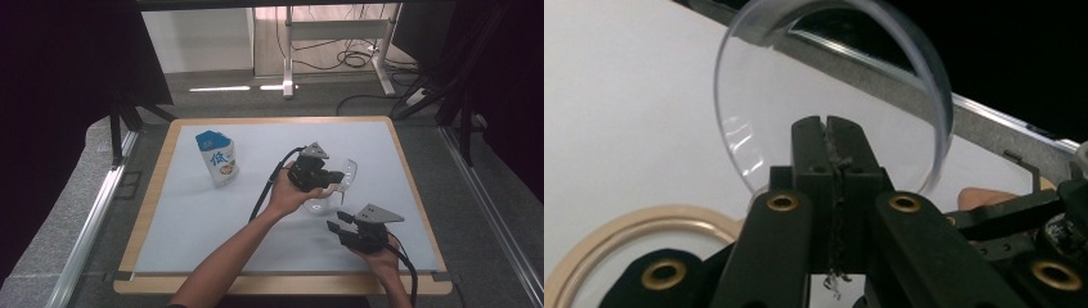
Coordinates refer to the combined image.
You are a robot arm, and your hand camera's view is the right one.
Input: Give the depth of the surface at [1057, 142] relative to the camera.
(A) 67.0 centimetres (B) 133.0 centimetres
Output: (B)
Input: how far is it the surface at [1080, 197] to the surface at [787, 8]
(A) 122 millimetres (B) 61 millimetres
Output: (A)
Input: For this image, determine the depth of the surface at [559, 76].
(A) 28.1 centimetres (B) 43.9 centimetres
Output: (A)
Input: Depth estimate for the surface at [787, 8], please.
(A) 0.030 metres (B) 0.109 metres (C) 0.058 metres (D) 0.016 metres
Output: (B)
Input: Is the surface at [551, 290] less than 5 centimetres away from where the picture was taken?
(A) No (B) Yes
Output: (A)
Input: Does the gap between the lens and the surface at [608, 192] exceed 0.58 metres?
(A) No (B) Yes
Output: (A)
